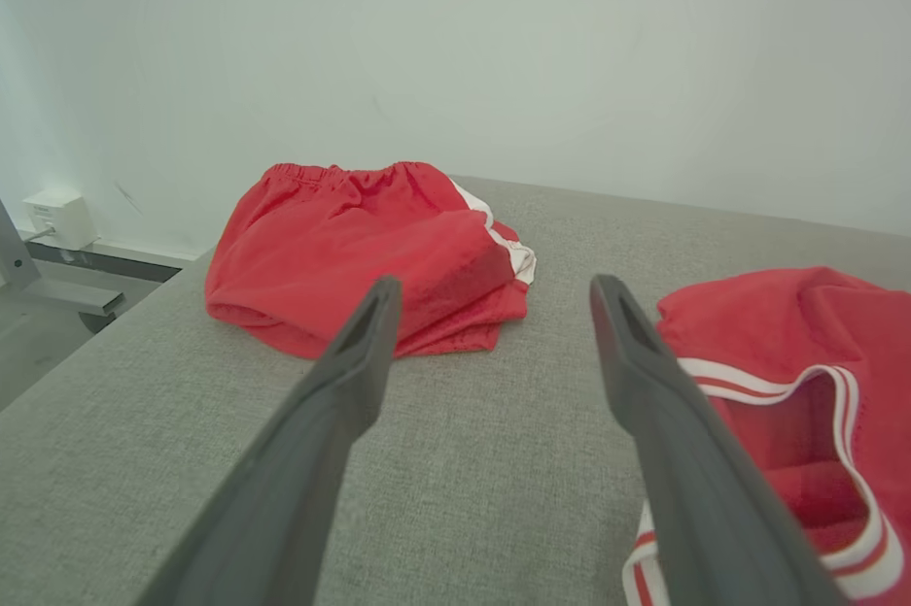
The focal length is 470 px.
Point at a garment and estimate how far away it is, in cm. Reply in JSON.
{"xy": [332, 226], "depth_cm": 30.6}
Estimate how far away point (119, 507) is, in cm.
18.8
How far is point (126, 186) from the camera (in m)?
0.75
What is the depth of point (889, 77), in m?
0.49
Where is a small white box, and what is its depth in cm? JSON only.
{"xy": [55, 207], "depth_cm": 74.9}
